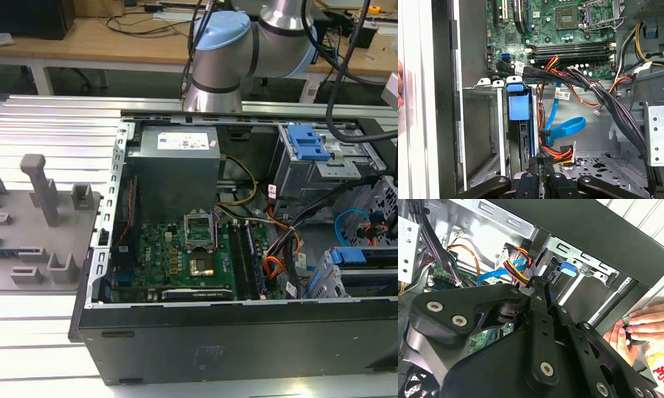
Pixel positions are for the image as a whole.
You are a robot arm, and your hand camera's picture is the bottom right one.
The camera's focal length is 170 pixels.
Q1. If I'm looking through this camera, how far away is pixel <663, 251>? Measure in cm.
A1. 14.5

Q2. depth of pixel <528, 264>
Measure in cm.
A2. 23.3

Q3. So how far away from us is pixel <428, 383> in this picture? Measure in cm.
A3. 33.3

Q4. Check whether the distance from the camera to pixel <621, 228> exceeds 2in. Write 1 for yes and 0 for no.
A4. 1

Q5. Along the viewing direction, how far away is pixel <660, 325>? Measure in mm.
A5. 361

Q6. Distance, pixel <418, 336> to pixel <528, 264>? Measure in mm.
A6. 183

